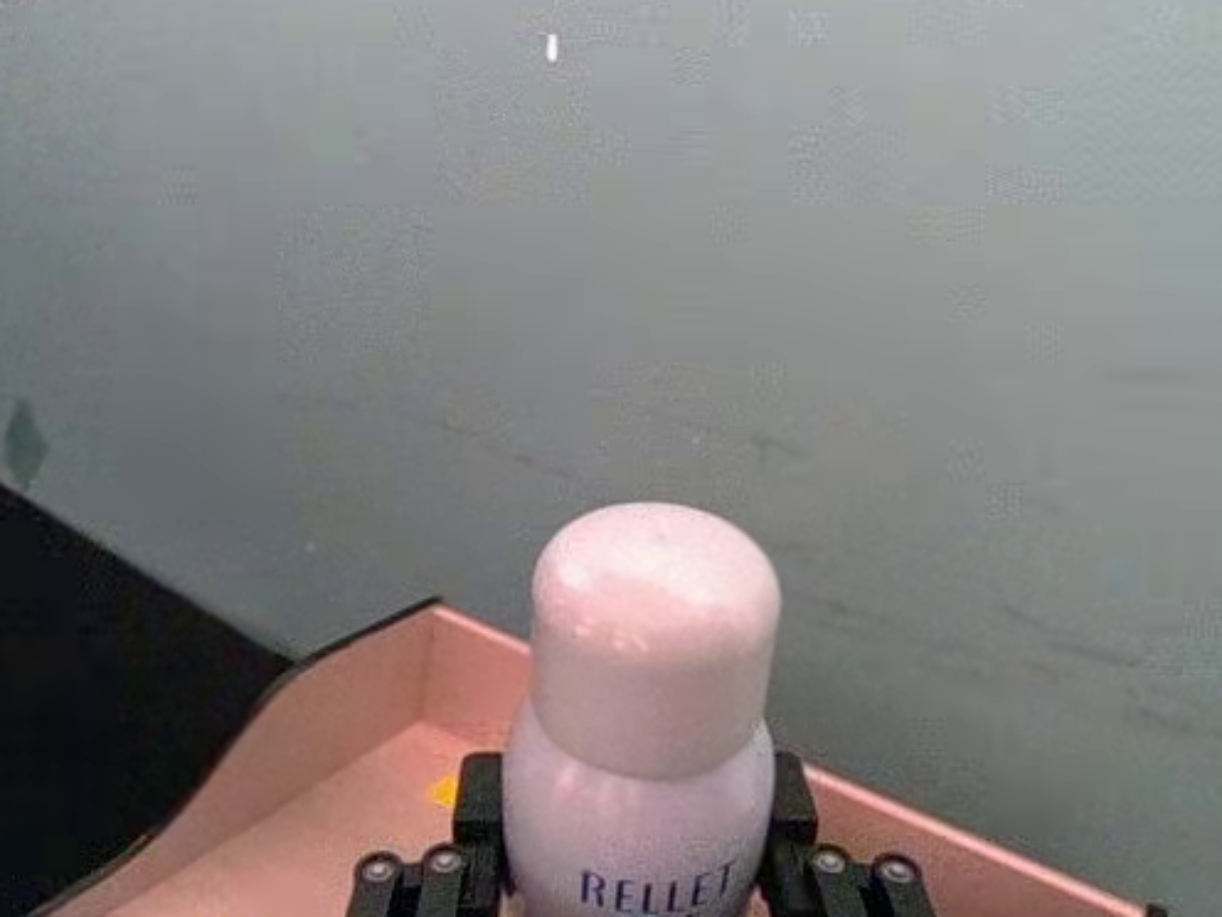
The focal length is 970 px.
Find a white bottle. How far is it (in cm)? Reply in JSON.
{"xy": [636, 762], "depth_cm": 12.6}
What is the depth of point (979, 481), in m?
0.35
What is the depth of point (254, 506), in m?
0.60
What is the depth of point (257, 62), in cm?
51.8
